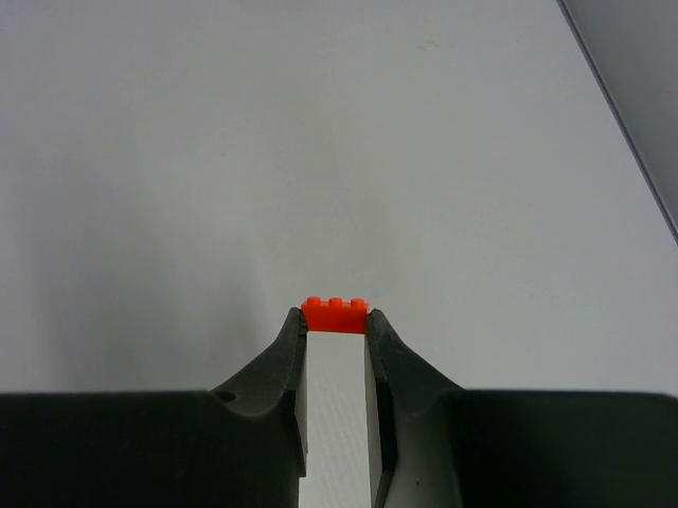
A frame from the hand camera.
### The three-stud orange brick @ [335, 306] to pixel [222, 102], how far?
approx 22.2 cm

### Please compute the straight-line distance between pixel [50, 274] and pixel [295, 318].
Estimated: 18.0 cm.

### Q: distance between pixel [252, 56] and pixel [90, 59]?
Around 11.3 cm, point to point.

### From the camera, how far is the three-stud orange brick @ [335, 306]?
14.8 cm from the camera.

